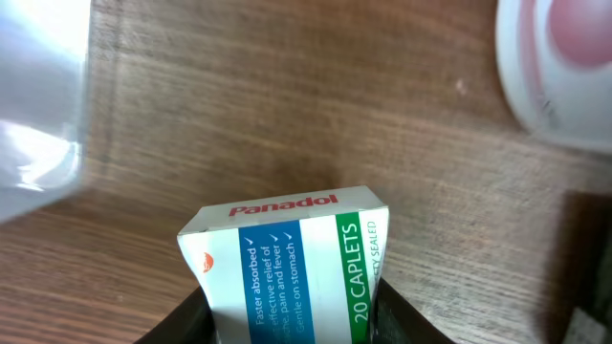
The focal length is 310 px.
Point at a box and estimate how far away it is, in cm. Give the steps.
Pixel: (283, 253)
Edge pixels: (200, 284), (382, 261)
Span in the image = √((382 − 200)² + (284 − 261)²) = 183 px
Physical span ≈ 4.3 cm
Depth = focal length × physical span ÷ span in the image = 310 × 4.3 ÷ 183 = 7.3 cm
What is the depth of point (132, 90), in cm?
10.7
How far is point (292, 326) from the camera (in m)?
0.075
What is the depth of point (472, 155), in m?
0.103
